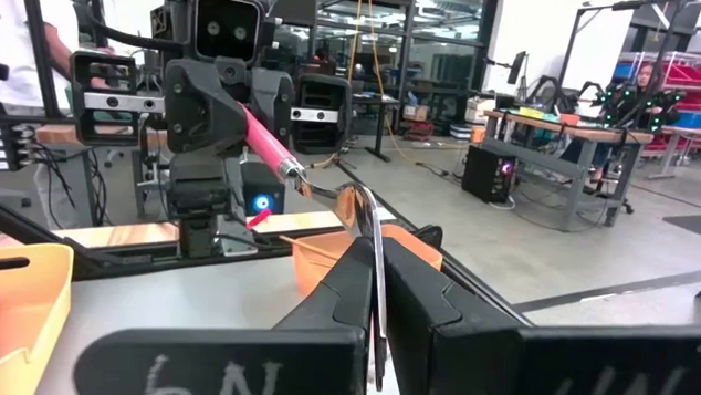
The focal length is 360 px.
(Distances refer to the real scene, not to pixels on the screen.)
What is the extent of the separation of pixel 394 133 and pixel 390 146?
34.9 cm

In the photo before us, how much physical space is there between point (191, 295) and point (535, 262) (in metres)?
2.418

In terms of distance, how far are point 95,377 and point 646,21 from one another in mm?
5477

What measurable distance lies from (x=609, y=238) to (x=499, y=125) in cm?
143.1

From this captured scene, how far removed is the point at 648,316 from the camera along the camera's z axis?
1.924 metres

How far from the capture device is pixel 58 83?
136.8 cm

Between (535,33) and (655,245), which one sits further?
(535,33)

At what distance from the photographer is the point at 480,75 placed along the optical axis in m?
5.140

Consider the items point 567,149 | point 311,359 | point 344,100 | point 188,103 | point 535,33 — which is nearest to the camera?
point 311,359

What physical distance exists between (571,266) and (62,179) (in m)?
2.823

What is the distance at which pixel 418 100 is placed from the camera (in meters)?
5.234

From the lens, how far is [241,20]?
0.845 ft

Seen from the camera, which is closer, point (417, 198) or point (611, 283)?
point (611, 283)

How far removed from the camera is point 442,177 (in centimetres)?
409.5

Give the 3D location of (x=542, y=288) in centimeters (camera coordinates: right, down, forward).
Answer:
(112.4, 53.1, 211.0)

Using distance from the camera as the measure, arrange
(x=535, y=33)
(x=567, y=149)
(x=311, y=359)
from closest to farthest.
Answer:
(x=311, y=359), (x=567, y=149), (x=535, y=33)

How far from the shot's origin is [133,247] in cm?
55.2

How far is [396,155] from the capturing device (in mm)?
4733

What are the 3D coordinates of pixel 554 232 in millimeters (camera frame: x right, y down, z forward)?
(1628, 282, 2872)

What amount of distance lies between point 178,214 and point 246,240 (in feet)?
0.390

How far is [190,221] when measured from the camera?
51.5cm

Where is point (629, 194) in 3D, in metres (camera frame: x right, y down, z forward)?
(3.160, -0.038, 4.056)

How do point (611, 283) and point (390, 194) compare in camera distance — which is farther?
point (390, 194)
